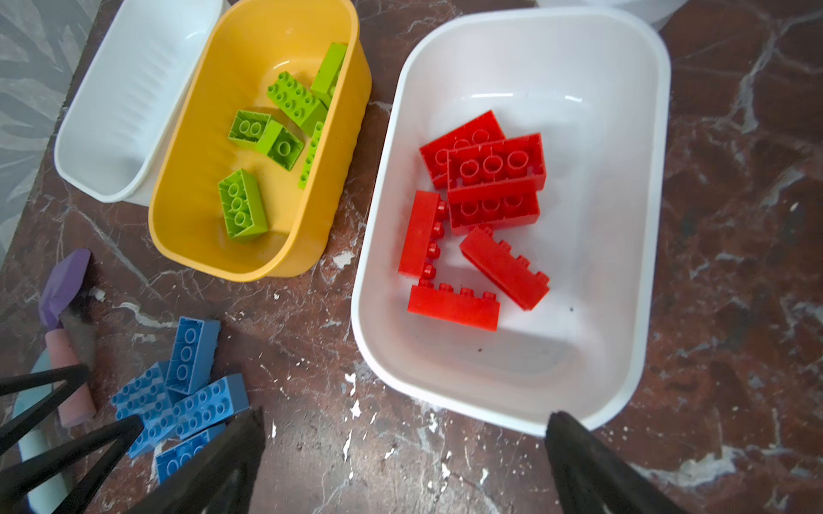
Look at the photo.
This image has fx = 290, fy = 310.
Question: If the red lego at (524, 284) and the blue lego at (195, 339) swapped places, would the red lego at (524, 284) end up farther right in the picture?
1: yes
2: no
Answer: 2

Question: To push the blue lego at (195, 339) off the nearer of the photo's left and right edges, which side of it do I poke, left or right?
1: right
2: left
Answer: 1

